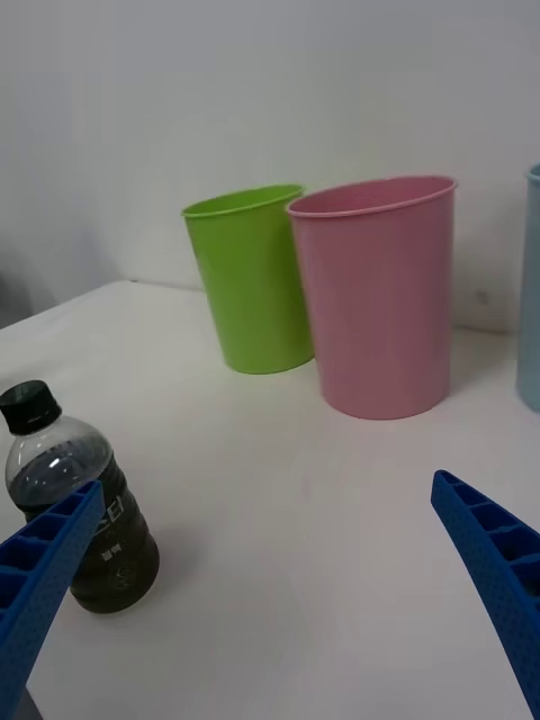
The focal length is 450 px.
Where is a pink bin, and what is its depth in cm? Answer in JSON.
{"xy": [376, 278], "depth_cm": 39.3}
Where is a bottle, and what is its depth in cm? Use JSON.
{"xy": [47, 456], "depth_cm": 27.6}
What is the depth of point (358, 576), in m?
0.319
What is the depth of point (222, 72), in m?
0.687
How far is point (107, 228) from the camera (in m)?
1.140
